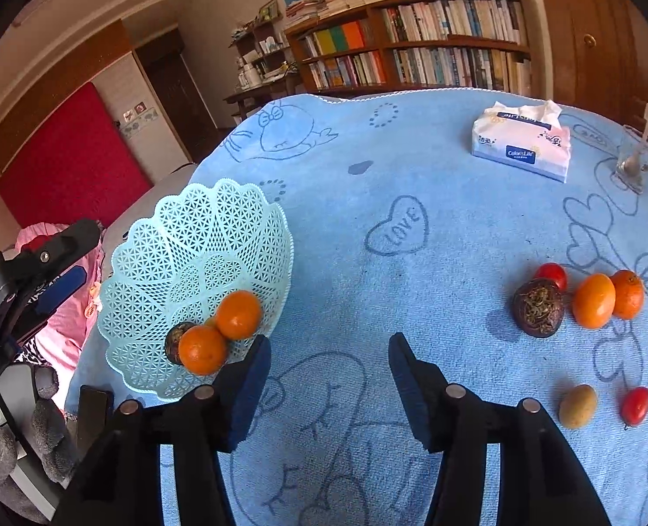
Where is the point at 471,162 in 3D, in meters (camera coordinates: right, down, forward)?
(0.174, -0.121, 0.271)

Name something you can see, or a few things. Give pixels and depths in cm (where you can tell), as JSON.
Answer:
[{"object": "tissue pack", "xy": [523, 142], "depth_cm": 21.7}, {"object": "dark round fruit", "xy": [538, 307], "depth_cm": 12.8}, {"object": "red tomato", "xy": [551, 274], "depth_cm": 14.0}, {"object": "yellowish fruit", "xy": [577, 406]}, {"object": "glass", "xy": [634, 161]}, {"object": "bench", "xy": [442, 227], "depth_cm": 22.8}]

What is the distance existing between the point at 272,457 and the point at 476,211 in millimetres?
266

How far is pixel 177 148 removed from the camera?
2.932 metres

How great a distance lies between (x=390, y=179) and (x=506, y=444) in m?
0.284

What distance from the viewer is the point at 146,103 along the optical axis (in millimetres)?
2418

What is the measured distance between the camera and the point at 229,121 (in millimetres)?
3905

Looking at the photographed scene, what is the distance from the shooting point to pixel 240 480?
13.3 cm

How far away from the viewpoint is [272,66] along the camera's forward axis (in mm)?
1957

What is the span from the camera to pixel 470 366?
0.480 ft

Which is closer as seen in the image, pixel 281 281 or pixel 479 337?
pixel 479 337

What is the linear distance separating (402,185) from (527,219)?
0.140 metres

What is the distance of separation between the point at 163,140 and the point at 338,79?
2495 millimetres

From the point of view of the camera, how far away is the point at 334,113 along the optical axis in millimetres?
454

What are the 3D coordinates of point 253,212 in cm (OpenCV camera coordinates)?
(-6.9, -5.0, 25.6)

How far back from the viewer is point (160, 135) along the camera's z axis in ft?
8.888

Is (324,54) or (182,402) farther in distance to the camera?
(324,54)

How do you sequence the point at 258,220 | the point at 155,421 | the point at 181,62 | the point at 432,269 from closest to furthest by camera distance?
the point at 155,421, the point at 432,269, the point at 258,220, the point at 181,62
